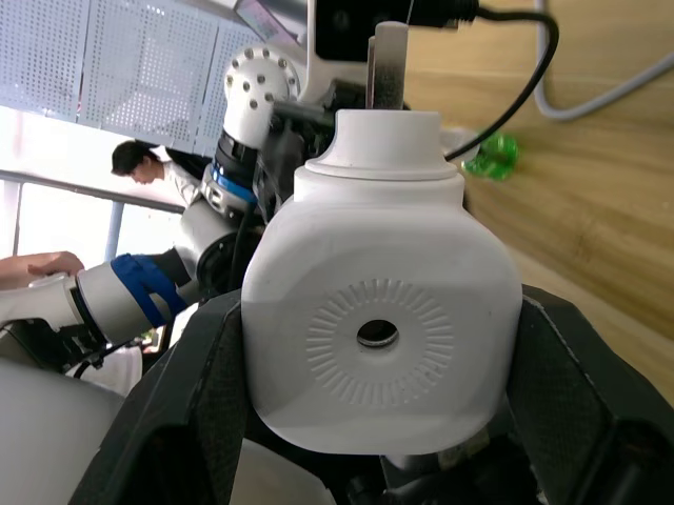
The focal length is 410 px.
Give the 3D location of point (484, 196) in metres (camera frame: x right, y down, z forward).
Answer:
(0.140, -0.053, 0.390)

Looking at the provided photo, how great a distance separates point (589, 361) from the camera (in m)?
0.07

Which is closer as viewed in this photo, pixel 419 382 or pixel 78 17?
pixel 419 382

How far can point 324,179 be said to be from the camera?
8.1 cm

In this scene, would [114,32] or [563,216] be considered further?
[114,32]

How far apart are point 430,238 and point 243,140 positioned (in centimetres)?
25.4

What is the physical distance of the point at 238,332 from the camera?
0.277 feet

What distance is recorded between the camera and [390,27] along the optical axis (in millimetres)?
82

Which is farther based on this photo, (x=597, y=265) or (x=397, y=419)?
(x=597, y=265)

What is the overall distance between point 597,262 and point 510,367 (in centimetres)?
24.4

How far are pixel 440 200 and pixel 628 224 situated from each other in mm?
257

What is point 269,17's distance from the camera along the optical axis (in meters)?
0.96

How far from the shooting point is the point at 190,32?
48.77 inches

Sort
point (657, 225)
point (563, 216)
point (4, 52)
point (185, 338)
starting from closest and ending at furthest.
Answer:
point (185, 338), point (657, 225), point (563, 216), point (4, 52)

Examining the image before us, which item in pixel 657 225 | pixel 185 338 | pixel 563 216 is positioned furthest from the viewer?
pixel 563 216

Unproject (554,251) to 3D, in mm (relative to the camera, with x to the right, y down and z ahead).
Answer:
(168, 0, 316)

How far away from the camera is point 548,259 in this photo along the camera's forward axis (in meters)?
0.32

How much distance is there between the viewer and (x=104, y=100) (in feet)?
4.19

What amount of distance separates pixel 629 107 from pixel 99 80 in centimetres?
140.8

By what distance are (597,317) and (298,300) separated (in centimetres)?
27.6

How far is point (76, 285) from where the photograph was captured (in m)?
0.31

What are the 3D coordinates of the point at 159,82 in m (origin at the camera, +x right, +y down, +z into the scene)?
(-0.561, -0.537, 1.287)

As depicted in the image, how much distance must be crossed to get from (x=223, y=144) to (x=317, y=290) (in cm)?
27.0
